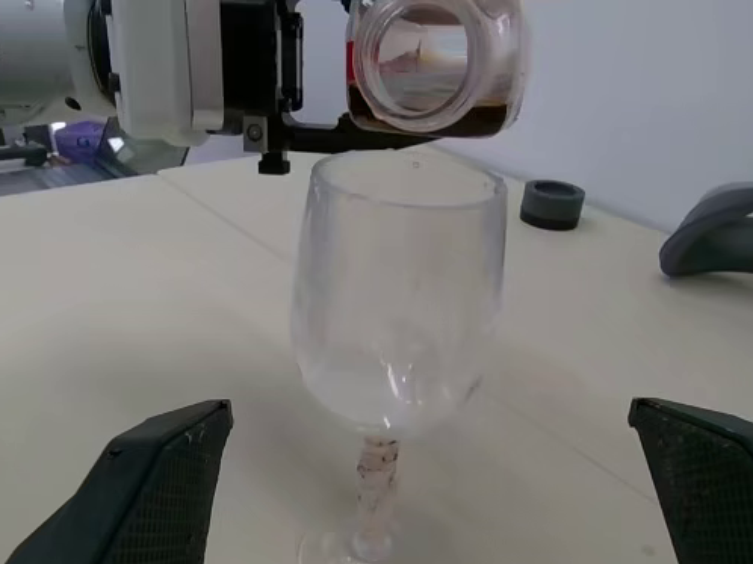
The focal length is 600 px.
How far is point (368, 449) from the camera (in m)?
0.22
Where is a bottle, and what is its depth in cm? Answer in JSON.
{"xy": [464, 79], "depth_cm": 17.4}
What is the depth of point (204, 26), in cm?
17.8
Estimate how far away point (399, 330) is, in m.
0.18
